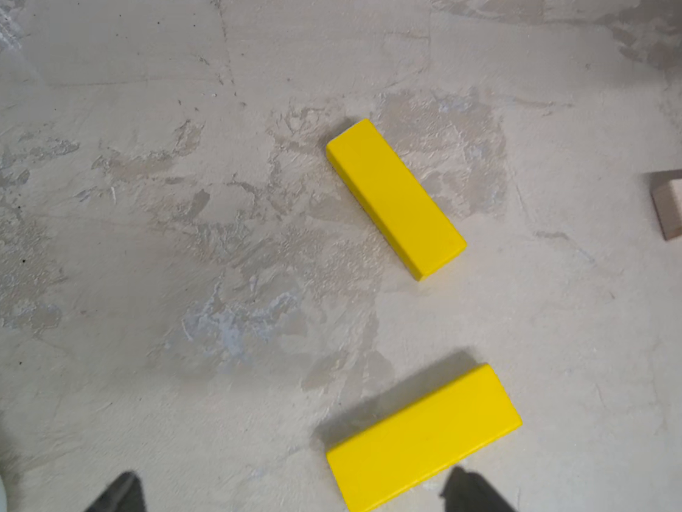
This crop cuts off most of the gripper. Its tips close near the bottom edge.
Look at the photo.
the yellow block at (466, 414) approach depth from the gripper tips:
82 mm
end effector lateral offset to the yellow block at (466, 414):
right by 76 mm
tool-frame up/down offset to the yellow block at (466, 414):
down by 62 mm
